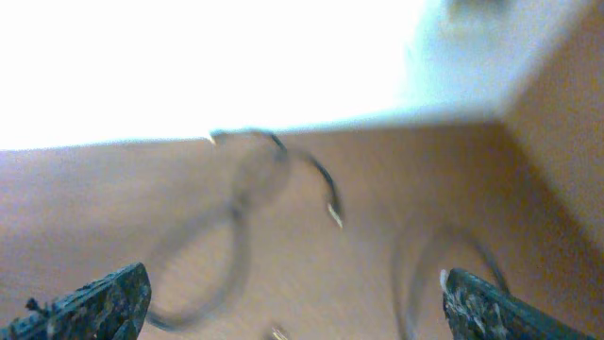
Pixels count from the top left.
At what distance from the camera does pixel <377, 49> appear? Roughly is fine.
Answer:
Depth: 41 cm.
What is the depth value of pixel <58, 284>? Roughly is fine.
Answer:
About 34 cm.
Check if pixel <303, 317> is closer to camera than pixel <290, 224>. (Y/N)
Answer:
Y
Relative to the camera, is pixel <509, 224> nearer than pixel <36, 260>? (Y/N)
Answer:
N
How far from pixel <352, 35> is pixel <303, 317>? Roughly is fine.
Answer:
Just about 34 cm.
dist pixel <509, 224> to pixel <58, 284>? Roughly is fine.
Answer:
Looks like 58 cm.
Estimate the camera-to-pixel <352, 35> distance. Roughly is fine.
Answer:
The camera is 39 cm from pixel <352, 35>.
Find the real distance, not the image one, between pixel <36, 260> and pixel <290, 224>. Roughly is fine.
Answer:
30 cm
